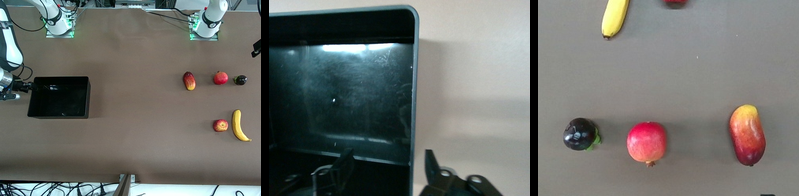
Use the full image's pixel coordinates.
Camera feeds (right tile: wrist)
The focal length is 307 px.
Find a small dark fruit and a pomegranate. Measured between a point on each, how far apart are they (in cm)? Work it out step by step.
Small dark fruit: pixel (581, 134), depth ≈ 57.4 cm
Pomegranate: pixel (646, 143), depth ≈ 56.7 cm
Offset in the image plane ≈ 12.4 cm
Depth offset = 57.4 - 56.7 = 0.7 cm
Straight-line distance = sqrt(offset in the image plane^2 + depth offset^2) = sqrt(12.4^2 + 0.7^2) = 12.4 cm
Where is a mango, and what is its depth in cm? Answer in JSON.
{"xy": [747, 134], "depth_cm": 58.4}
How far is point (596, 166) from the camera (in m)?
0.639
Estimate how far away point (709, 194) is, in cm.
65.5
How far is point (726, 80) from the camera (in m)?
0.619
